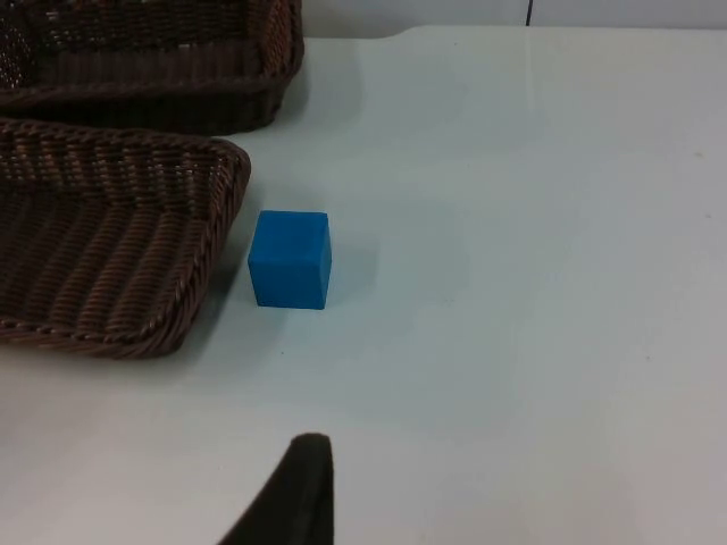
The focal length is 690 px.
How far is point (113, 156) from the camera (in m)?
0.53
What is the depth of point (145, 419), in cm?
44.4
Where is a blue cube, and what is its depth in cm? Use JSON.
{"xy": [292, 259], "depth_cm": 46.1}
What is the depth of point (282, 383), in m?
0.46
